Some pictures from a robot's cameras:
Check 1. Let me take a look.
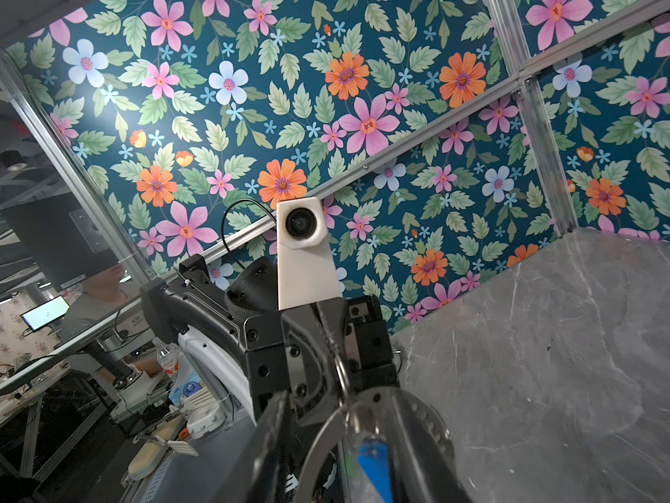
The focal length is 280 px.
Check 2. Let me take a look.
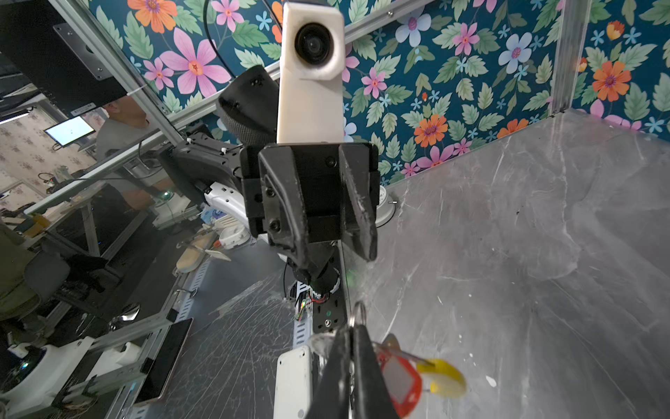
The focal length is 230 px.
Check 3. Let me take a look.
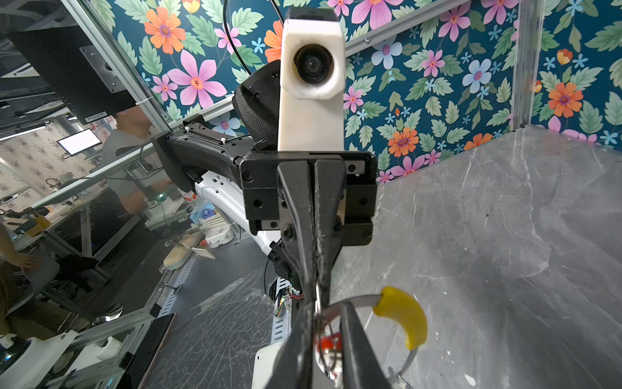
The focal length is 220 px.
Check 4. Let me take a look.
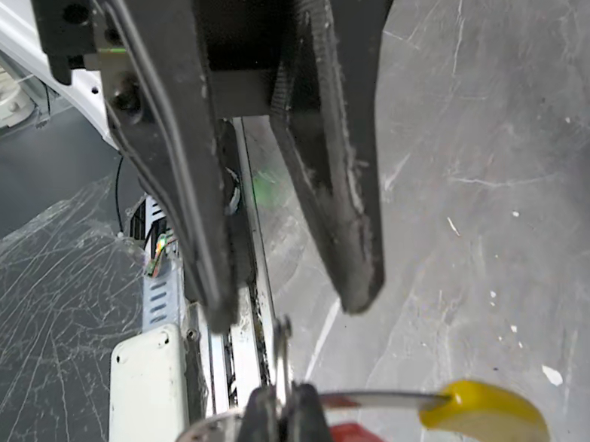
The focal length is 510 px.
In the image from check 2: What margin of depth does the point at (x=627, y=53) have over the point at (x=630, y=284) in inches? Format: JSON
{"answer_in": 6.8}

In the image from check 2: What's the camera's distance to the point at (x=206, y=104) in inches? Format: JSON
{"answer_in": 22.6}

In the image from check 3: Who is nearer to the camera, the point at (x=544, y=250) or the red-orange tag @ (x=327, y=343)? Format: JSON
{"answer": "red-orange tag @ (x=327, y=343)"}

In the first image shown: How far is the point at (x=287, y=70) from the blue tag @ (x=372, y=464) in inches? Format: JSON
{"answer_in": 28.9}

